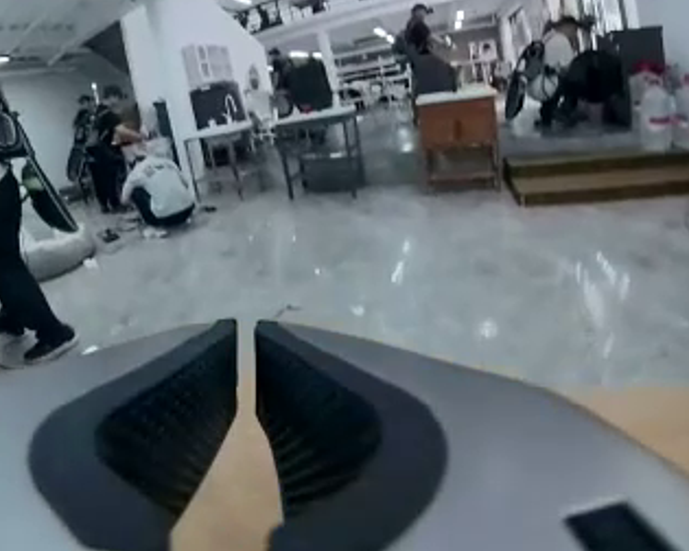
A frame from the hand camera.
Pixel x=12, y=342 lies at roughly 54.1 inches from the camera.
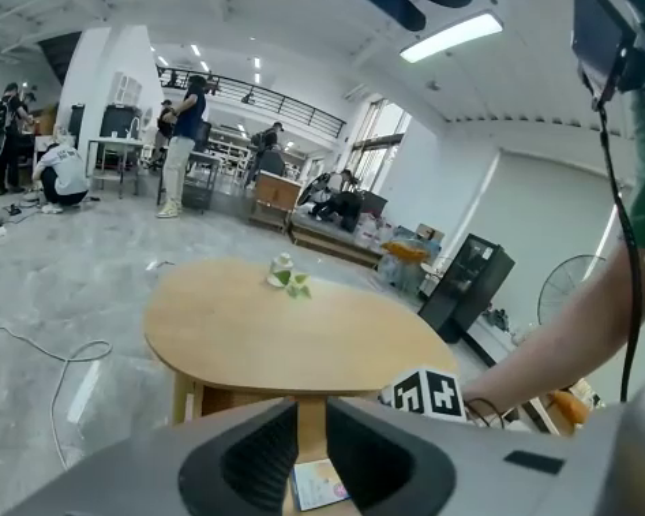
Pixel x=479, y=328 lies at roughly 81.6 inches from the camera.
